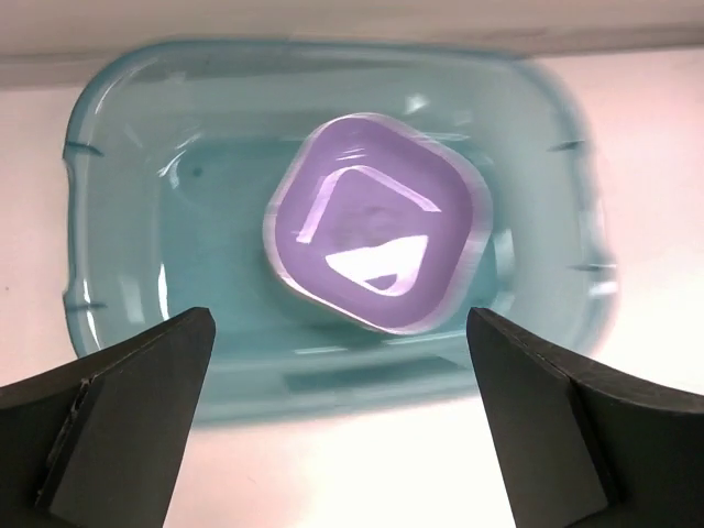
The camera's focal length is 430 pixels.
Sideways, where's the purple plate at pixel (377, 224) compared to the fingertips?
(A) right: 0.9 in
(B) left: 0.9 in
A
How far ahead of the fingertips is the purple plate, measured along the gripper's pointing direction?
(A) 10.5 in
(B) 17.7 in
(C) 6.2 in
C
